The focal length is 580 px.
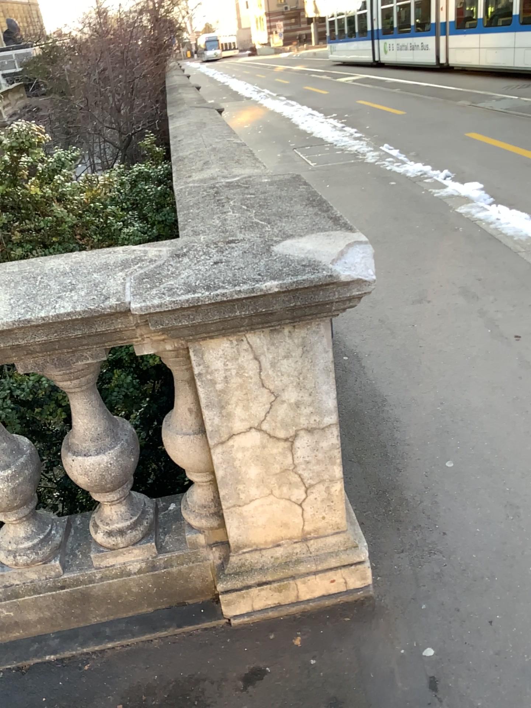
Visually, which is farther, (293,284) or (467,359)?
(467,359)

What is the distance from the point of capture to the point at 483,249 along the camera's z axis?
4133 mm

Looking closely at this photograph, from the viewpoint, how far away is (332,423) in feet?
5.04

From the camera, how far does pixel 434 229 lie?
459 centimetres

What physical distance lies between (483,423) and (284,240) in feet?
4.83

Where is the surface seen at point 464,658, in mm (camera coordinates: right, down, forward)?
(528, 821, 1540)

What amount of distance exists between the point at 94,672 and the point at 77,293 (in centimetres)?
110

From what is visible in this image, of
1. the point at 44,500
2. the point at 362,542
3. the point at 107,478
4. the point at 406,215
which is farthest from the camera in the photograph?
the point at 406,215

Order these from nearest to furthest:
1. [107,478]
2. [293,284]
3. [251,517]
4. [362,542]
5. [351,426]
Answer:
[293,284] < [107,478] < [251,517] < [362,542] < [351,426]

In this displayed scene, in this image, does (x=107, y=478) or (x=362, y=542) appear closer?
(x=107, y=478)

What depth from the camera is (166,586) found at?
173 cm

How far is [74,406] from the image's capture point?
4.84 ft

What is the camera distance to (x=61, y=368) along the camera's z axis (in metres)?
1.37

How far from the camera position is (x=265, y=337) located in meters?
1.37

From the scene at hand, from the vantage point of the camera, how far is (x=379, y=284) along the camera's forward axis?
376 centimetres

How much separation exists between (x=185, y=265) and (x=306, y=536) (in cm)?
88

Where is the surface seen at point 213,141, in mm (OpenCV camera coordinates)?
(-252, -1009, 2875)

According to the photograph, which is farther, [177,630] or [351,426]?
[351,426]

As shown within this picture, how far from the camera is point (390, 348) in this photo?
9.93 feet

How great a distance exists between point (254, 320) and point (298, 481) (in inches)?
20.8

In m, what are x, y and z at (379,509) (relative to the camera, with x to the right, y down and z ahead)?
(0.40, 0.57, 2.04)

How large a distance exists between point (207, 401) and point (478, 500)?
1114 millimetres

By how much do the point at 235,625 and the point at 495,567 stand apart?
0.80 m
